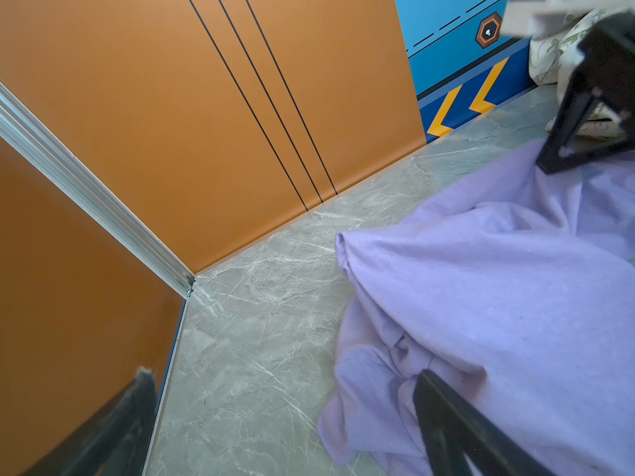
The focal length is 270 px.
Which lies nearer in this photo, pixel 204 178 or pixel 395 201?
pixel 395 201

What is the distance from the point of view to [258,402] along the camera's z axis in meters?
0.326

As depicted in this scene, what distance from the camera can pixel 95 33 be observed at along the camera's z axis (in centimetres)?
36.2

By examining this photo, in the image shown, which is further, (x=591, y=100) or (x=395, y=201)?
(x=395, y=201)

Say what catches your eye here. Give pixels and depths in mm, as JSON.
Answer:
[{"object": "fabric", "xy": [513, 308], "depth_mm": 210}]

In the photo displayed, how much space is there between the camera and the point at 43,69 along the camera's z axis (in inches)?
14.50

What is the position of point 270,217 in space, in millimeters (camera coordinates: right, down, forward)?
(-111, -45, 595)

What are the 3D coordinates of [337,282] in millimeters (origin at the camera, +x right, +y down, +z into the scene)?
(26, 61, 401)

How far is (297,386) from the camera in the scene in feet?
1.048

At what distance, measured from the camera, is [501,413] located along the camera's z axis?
0.556 feet

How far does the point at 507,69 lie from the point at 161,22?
59.8 cm

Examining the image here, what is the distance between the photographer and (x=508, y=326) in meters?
0.206

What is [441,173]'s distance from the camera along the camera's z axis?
46.2 centimetres

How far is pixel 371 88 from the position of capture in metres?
0.493

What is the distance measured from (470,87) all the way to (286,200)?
0.403 m

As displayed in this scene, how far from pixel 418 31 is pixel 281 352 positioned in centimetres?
52.3

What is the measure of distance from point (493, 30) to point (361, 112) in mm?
244

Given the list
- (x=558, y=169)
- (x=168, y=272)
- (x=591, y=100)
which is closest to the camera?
(x=591, y=100)
